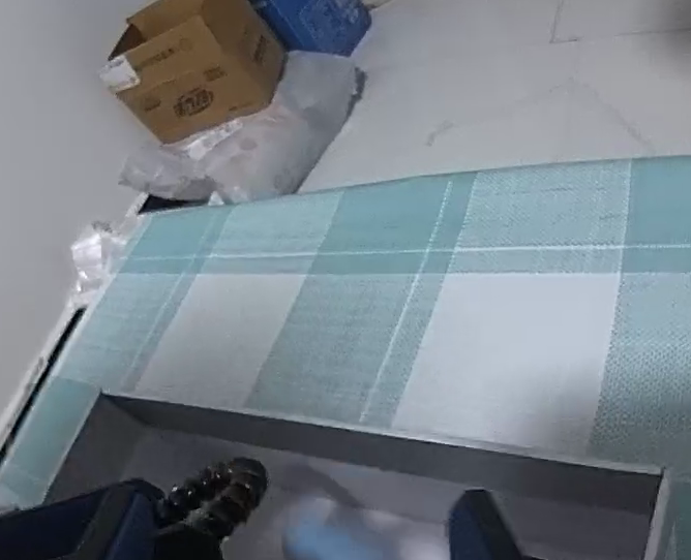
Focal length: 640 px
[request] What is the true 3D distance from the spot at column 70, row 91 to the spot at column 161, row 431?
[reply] 1.060 m
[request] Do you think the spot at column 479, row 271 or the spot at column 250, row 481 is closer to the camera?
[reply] The spot at column 250, row 481
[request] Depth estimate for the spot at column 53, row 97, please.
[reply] 1.055 m
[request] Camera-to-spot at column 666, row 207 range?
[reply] 0.214 m
